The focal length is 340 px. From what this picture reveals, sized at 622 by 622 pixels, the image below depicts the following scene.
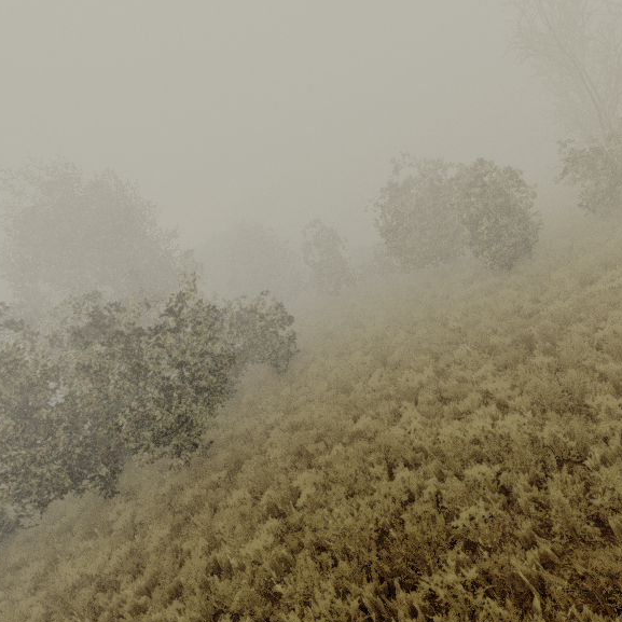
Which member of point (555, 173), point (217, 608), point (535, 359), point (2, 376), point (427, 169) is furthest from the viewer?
point (555, 173)

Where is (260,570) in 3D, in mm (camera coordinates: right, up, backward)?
(-835, -4236, -5635)

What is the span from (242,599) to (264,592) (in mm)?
568

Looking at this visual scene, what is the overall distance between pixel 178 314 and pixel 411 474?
317 inches

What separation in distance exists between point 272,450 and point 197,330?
4.07 m

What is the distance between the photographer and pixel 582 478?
502 centimetres

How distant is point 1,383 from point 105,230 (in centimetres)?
1362

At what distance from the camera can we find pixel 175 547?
7.48m

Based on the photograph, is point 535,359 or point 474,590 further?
point 535,359

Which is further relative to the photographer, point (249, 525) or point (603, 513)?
point (249, 525)

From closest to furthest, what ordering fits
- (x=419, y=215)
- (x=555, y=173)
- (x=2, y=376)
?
(x=2, y=376)
(x=419, y=215)
(x=555, y=173)

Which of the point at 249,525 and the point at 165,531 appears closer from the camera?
the point at 249,525

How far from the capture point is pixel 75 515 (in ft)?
37.4

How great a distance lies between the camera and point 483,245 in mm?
16423

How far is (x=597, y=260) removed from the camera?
11584mm

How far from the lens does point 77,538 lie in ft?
32.7

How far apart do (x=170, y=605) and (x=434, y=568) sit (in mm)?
4628

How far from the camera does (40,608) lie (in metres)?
6.98

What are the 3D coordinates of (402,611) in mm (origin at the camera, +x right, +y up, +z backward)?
(1061, -3505, -4099)

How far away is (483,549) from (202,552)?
5.27 m

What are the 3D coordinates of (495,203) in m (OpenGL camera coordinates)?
(7.12, 4.19, -13.63)

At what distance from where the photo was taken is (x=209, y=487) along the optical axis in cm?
922

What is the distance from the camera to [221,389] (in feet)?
34.6
